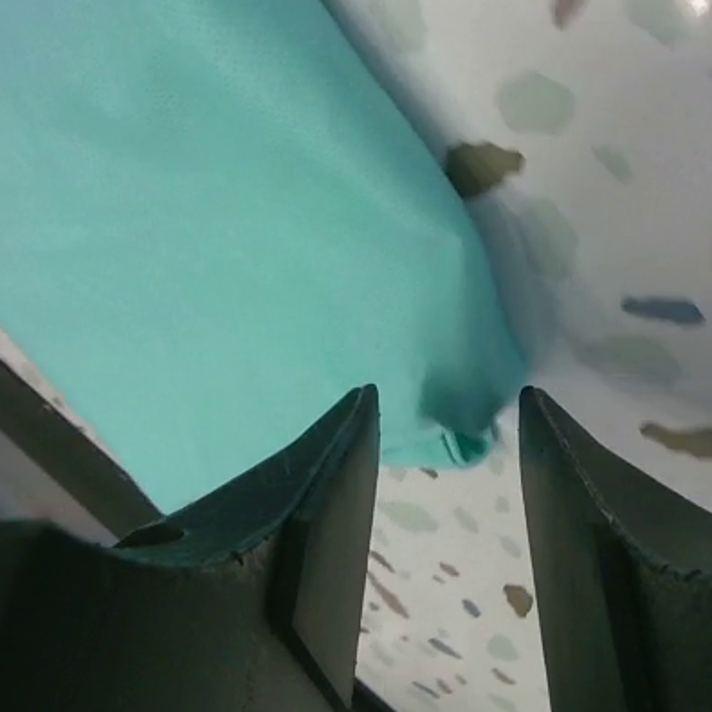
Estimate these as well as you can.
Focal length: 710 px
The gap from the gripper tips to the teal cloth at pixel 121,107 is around 0.099 m.
